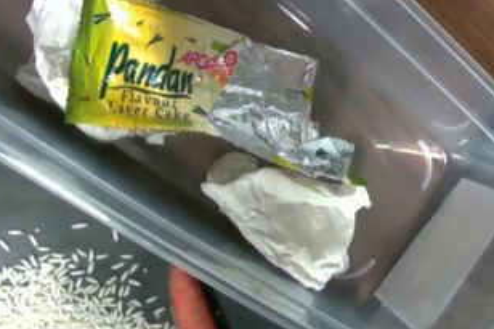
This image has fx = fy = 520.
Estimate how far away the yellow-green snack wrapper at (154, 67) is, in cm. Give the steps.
Physical span ≈ 6.7 cm
Edge pixels: (72, 50), (226, 83)
Apparent span = √((226 − 72)² + (83 − 50)²) = 157 px
Distance = focal length × physical span ÷ apparent span = 520 × 6.7 ÷ 157 = 22.2 cm
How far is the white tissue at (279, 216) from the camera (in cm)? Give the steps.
Physical span ≈ 8.1 cm
Edge pixels: (203, 188), (350, 243)
Apparent span = √((350 − 203)² + (243 − 188)²) = 157 px
Distance = focal length × physical span ÷ apparent span = 520 × 8.1 ÷ 157 = 26.8 cm
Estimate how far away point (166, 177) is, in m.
0.272
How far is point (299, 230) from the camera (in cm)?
26.6
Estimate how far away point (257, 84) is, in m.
0.252
